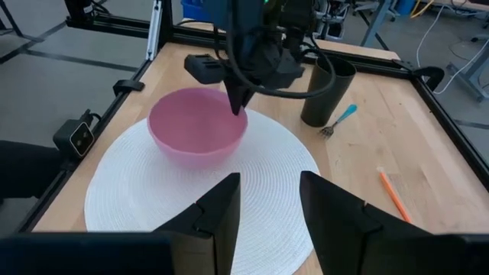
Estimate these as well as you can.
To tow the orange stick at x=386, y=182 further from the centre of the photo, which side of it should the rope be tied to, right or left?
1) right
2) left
1
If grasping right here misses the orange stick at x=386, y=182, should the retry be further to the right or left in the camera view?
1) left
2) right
2
